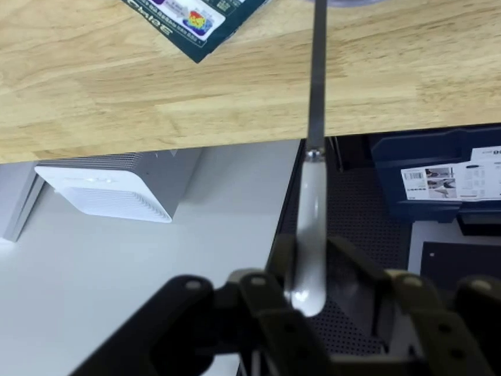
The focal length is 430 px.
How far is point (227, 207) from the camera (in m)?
1.222
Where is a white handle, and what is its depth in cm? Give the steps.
Location: (309, 247)
Opposite edges: (296, 237), (326, 238)
Size in the image = √((326 − 296)² + (238 − 237)²) = 30 px
Actual size ≈ 1.1 cm
Depth = focal length × actual size / size in the image = 430 × 1.1 / 30 = 15.8 cm
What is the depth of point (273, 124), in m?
0.437
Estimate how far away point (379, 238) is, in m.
0.904
